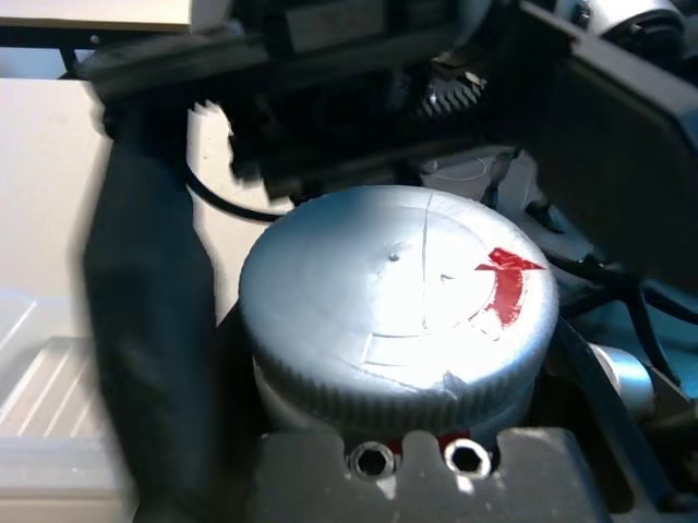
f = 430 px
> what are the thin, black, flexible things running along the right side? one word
Cables
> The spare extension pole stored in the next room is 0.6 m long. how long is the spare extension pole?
0.6 m
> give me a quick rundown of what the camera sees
A scuffed silver lid with a red mark on top sits in the middle, surrounded by dark gripper parts. Behind it there's a pale surface on the left and black cables on the right. A clear plastic item is partly visible at the lower left.
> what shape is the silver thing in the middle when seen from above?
It's round, like a short cylinder with a flat top.
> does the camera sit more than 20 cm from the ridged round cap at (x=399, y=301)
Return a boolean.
False
